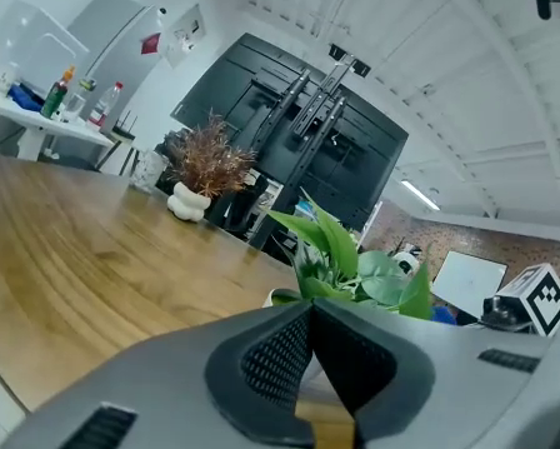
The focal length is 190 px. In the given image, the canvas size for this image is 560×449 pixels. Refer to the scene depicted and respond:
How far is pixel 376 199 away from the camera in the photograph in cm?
96.4

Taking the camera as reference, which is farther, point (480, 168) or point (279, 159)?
point (480, 168)

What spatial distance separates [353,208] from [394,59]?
2.07 m

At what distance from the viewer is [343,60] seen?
2.542 feet

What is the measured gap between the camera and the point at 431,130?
2.03 m

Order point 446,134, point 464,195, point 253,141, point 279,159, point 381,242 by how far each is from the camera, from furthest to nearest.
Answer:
point 381,242, point 464,195, point 446,134, point 279,159, point 253,141

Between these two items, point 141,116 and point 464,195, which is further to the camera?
point 464,195

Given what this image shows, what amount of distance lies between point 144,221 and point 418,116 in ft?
10.27

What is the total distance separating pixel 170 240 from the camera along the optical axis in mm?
368

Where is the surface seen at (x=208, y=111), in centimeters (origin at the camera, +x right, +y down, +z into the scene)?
(-39.2, -57.6, 88.2)

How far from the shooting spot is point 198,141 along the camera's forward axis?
0.47m

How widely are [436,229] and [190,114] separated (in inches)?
203.90

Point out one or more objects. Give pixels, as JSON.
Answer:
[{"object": "leaves", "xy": [348, 264]}]

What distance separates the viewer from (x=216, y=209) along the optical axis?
802mm

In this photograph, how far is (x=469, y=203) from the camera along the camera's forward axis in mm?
2786

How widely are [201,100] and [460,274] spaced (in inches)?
164.63

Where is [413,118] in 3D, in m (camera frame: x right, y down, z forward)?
(1.817, -1.480, 1.992)

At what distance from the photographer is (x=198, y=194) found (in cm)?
50.7
